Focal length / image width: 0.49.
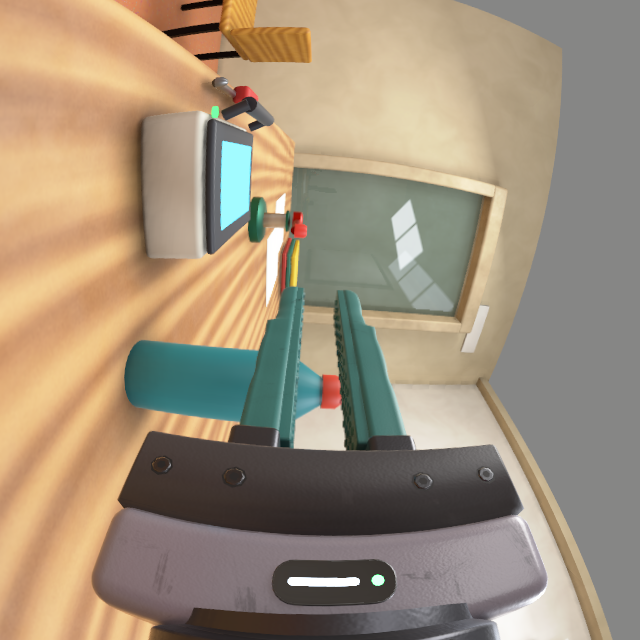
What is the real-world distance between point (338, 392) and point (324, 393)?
0.011m

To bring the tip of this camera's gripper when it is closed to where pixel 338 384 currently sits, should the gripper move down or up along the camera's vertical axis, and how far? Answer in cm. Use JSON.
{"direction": "down", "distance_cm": 5.9}

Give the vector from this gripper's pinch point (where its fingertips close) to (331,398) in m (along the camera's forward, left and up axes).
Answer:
(0.068, -0.009, -0.070)

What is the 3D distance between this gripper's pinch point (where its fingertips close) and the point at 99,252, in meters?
0.150

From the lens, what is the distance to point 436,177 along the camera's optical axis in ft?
7.533

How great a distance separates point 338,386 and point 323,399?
1.5 centimetres

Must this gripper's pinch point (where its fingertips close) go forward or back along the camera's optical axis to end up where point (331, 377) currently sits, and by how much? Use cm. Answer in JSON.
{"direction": "forward", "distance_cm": 7.7}

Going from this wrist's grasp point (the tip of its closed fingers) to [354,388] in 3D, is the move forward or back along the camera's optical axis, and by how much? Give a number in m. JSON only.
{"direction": "back", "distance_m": 0.072}

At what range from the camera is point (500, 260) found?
282.8 cm

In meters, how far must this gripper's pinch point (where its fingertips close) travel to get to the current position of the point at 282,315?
0.039

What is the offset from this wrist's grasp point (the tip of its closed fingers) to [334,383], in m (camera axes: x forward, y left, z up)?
(0.072, -0.012, -0.058)

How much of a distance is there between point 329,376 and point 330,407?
0.081 ft

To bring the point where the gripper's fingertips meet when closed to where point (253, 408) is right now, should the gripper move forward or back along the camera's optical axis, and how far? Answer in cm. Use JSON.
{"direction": "back", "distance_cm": 8.5}

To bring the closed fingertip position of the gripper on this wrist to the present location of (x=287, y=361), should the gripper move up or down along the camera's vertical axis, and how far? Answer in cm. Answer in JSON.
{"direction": "down", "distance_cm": 2.3}

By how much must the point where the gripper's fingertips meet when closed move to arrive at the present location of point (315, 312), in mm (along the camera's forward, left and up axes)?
(2738, 41, 60)

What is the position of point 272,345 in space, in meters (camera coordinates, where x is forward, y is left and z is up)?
(0.112, 0.017, -0.009)

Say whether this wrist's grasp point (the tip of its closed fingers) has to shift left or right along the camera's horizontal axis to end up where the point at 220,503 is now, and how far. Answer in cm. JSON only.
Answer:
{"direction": "left", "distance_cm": 1.7}

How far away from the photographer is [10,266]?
94mm

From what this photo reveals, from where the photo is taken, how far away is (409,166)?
2266 millimetres

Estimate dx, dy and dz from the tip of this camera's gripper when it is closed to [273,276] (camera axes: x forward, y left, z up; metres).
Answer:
(1.052, 0.183, 0.162)
